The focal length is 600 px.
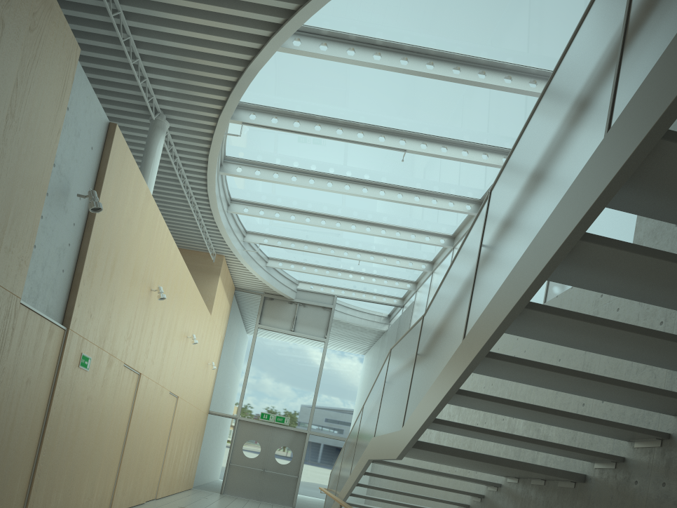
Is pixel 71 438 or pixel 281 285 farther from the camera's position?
pixel 281 285

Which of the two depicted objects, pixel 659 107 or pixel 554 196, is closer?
pixel 659 107

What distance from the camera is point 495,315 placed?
3069 mm

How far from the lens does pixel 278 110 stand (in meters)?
9.03

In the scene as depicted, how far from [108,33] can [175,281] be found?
3723 millimetres

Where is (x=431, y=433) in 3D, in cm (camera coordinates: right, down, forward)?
(164, 305, 1006)

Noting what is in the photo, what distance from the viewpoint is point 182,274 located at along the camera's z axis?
10.2m

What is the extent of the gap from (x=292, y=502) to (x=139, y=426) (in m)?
7.89

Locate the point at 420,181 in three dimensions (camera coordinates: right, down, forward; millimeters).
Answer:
(1345, -1122, 10456)

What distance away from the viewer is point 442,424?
413 cm

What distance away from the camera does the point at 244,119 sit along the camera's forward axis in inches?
356

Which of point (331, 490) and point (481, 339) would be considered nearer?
point (481, 339)

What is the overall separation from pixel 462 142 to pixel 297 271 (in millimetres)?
7234

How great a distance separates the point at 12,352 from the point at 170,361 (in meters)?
5.60

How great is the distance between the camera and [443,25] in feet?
23.3

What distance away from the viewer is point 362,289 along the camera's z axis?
1707 cm

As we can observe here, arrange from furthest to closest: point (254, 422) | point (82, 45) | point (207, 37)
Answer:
point (254, 422) → point (82, 45) → point (207, 37)

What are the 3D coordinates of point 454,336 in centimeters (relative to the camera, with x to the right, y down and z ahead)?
(75, 52, 388)

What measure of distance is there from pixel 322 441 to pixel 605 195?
14573mm

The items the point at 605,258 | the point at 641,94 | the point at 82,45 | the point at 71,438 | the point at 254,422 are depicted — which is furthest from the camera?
the point at 254,422

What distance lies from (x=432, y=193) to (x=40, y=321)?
7.16 metres

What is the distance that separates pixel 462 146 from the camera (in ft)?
30.3

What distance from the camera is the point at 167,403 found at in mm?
10584
